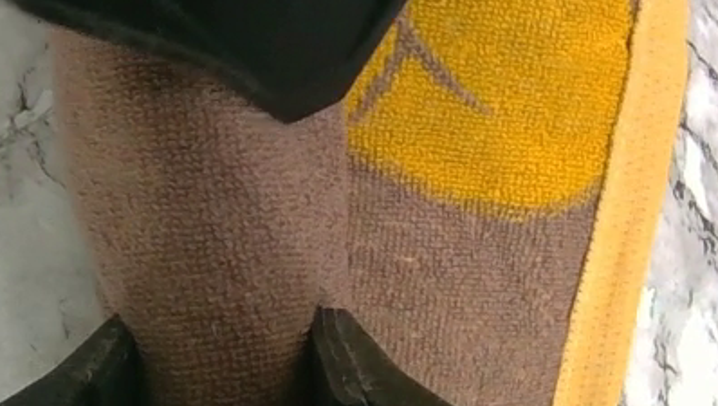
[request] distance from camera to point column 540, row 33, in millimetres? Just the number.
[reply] 170
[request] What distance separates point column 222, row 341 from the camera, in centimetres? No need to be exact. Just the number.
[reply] 12
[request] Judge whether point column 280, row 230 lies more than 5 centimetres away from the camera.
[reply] Yes
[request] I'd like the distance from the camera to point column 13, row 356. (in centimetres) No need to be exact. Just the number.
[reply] 16
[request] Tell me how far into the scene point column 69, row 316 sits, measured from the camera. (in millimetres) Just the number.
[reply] 158
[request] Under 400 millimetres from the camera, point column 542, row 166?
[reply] Yes
